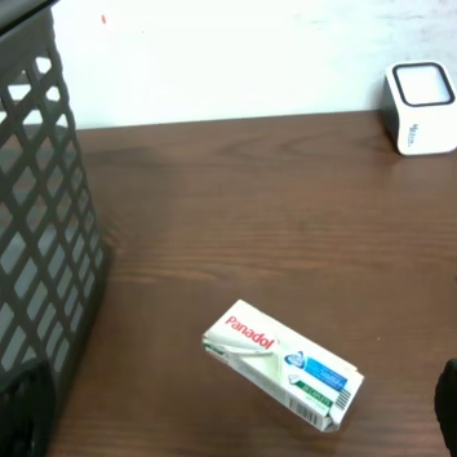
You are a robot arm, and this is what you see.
What distance lies between the Panadol box at (297, 372) and the tips of the gripper in cm? A rough figure will do.
25 cm
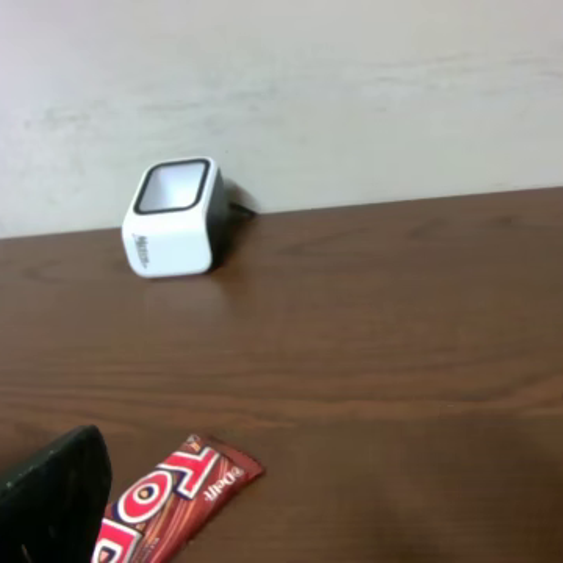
What distance lies between the white cube scanner at (175, 227) and the tips of the gripper in cm? A rough figure will do.
42 cm
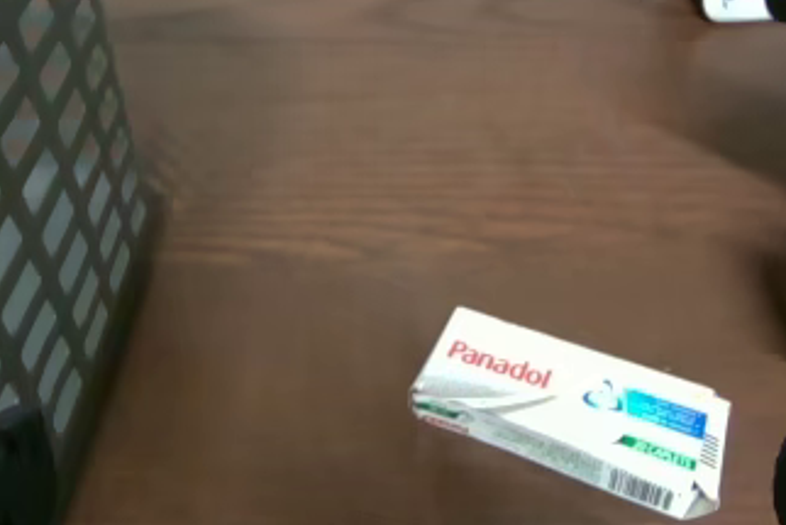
What distance lies between the Panadol box at (621, 426) and the tips of the gripper in cm? A rough figure will do.
26 cm
